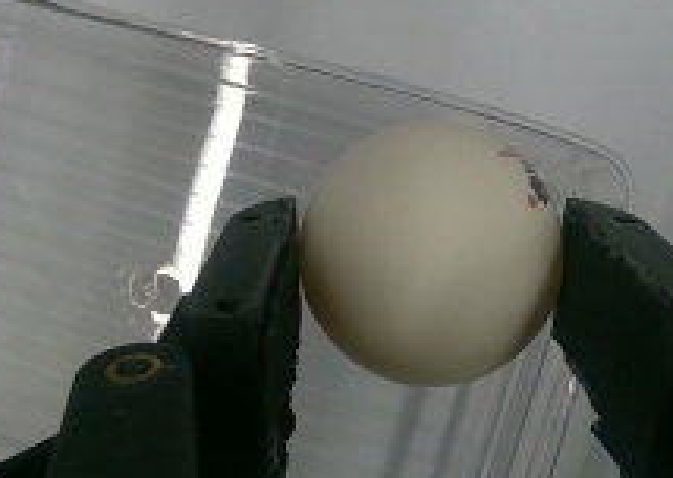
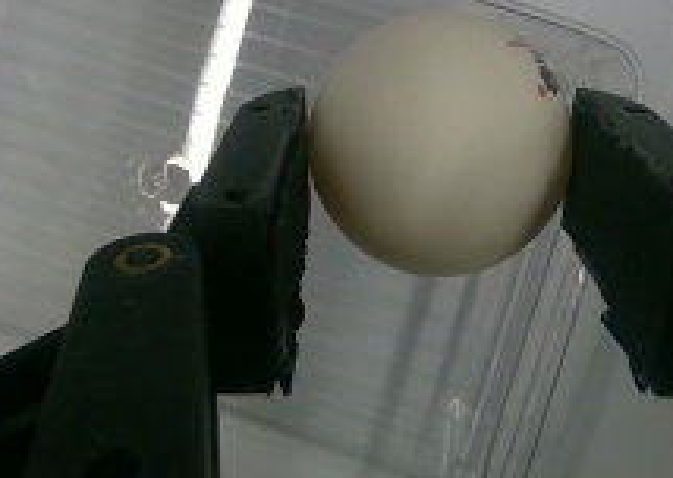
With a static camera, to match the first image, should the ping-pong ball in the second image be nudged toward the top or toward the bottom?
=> toward the bottom
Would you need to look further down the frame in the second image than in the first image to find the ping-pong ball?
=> no
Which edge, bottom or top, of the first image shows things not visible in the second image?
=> top
